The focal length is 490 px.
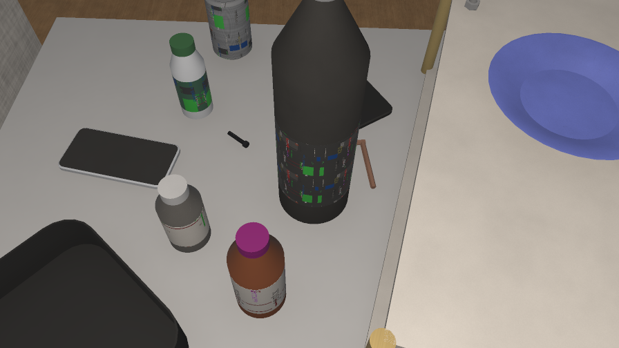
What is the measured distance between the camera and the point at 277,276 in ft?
1.53

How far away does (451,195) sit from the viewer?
0.37 meters

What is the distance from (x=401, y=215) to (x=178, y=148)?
0.30m

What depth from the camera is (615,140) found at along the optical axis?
1.293ft

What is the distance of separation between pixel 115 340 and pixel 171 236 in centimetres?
12.0

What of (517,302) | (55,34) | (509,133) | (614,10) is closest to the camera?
(517,302)

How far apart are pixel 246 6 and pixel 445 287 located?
20.50 inches

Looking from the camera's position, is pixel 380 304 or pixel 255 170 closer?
pixel 380 304

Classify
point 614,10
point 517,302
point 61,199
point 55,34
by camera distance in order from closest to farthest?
point 517,302
point 614,10
point 61,199
point 55,34

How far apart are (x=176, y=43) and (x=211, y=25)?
0.422 feet

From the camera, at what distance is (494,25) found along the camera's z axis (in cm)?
48.8

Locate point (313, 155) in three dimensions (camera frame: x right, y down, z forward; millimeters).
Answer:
(4, -19, 487)

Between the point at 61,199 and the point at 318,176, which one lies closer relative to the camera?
the point at 318,176

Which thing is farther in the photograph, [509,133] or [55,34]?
[55,34]

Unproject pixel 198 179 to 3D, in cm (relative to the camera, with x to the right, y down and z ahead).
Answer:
(-14.3, 0.8, 63.5)

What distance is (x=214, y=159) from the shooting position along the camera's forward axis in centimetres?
65.5

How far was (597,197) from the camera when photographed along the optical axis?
1.227ft

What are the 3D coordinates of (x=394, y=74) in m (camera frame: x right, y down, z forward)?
(0.129, -0.152, 0.753)

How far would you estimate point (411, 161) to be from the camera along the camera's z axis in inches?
25.45

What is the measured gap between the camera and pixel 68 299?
53.8 centimetres

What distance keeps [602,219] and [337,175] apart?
249mm

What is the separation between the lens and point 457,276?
33.5 centimetres

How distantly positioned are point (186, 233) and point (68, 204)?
7.12 inches
